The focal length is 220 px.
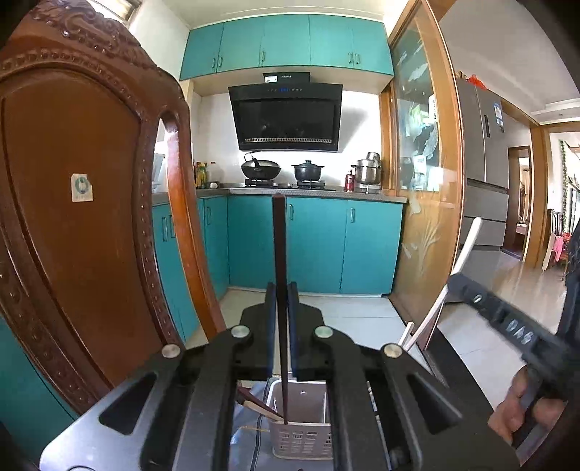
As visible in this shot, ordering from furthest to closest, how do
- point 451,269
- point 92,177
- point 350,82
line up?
point 350,82 → point 451,269 → point 92,177

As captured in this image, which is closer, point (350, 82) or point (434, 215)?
point (434, 215)

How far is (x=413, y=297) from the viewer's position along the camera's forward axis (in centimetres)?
119.0

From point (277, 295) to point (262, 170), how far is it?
1.565 metres

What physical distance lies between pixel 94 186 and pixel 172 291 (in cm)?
87.4

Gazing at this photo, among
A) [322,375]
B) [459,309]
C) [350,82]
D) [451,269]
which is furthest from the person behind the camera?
[350,82]

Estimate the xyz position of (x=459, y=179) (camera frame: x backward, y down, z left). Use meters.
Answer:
(-0.757, -0.250, -0.827)

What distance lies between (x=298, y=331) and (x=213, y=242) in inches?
52.09

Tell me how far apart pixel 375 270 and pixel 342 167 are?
3.059ft

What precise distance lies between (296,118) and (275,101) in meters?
0.219

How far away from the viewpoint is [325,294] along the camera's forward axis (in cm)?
160.1

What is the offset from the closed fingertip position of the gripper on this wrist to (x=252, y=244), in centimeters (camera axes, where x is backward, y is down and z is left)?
(-144.7, 3.7, 19.5)

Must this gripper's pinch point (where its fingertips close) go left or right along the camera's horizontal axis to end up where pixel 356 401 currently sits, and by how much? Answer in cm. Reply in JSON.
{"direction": "right", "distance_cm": 2.1}

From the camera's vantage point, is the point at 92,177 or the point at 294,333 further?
the point at 92,177

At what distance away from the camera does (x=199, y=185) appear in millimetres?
1790

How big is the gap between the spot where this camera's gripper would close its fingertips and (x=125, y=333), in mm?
141

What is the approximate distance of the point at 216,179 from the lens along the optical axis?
6.488ft

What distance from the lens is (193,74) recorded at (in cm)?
140.7

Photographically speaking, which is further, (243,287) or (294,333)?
(243,287)

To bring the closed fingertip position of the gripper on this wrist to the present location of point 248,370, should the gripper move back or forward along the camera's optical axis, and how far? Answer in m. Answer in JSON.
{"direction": "back", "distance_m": 0.065}

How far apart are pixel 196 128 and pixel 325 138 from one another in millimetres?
1206

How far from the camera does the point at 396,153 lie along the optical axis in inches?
61.65

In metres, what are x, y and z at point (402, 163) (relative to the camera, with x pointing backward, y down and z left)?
(-1.480, -0.544, -0.943)

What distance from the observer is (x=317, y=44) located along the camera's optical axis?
125.8 centimetres

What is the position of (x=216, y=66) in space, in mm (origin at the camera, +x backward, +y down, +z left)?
(-1380, -1365, 518)

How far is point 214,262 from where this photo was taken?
4.438 ft

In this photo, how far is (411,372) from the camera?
0.053 m
